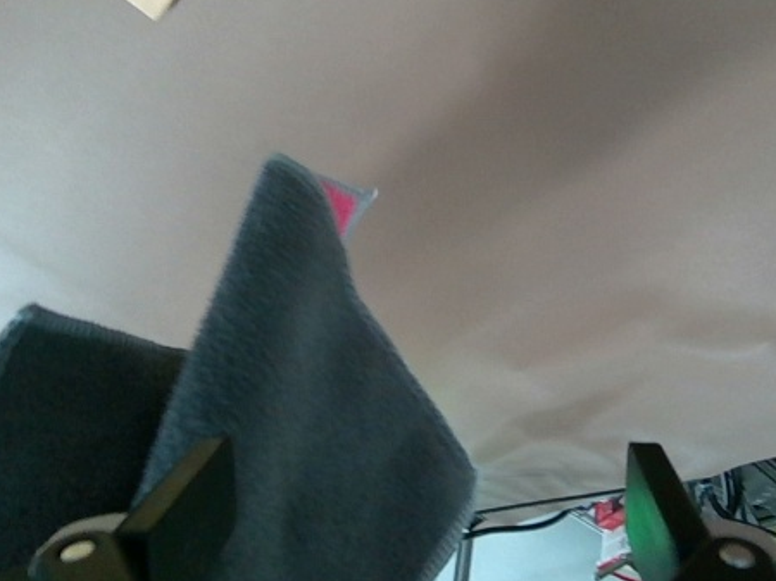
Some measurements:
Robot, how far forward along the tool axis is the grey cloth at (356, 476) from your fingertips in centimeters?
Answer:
5.5
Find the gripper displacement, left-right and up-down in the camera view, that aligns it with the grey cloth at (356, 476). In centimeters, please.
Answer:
left: 3.0, down: 3.6
